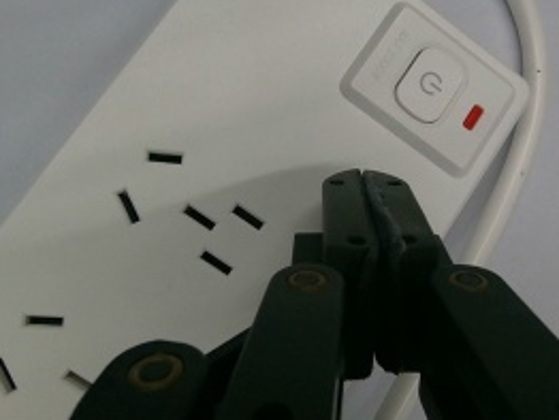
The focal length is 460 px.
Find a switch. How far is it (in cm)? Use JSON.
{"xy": [427, 88], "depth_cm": 11.4}
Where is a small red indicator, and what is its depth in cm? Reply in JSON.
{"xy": [474, 116], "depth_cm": 11.7}
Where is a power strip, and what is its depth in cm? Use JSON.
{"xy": [263, 97], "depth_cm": 11.0}
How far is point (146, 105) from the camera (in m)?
0.11
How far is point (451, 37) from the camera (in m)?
0.12
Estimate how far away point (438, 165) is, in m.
0.12
